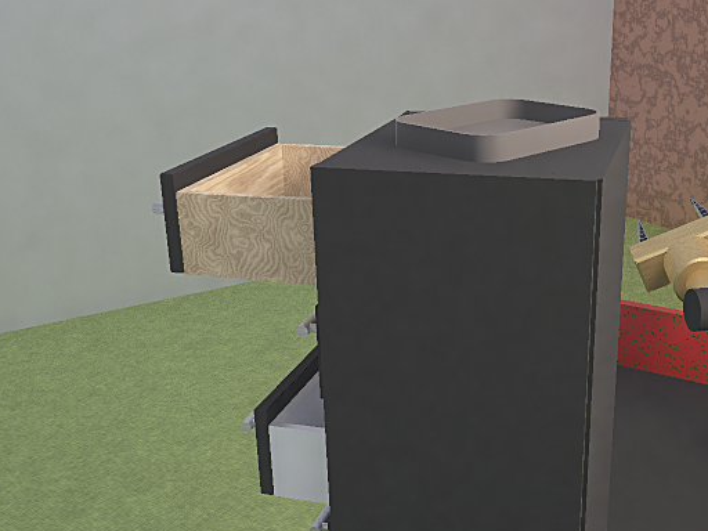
What distance separates the tray at column 497, row 122 from the camera? -> ~33.9 inches.
quick check: point column 492, row 293 or point column 307, row 512 closer to cam? -> Point column 492, row 293.
What's the z-distance of point column 527, row 191 from the camera? -> ~26.7 inches.
